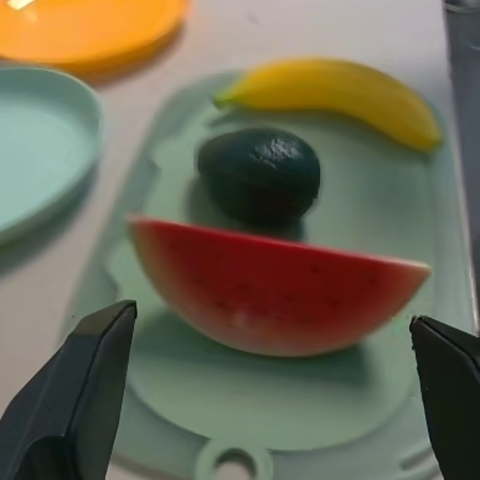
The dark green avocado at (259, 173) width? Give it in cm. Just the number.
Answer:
6.8
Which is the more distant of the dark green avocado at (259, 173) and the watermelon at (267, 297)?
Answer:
dark green avocado
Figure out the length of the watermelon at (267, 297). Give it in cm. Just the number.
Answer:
10.7
